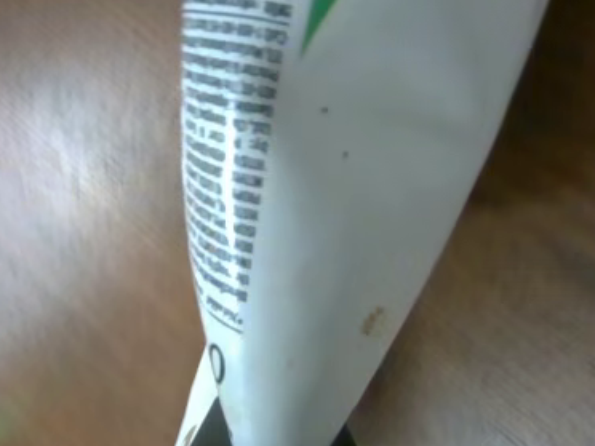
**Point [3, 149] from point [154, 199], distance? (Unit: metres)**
about 0.059 m

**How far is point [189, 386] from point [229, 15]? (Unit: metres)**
about 0.121 m

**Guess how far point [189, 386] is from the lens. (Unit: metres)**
about 0.151 m

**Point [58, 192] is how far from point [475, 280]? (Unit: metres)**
about 0.119 m

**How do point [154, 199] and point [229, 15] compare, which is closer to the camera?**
point [229, 15]

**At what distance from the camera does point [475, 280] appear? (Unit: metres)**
about 0.109 m

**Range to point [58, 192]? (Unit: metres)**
about 0.153 m

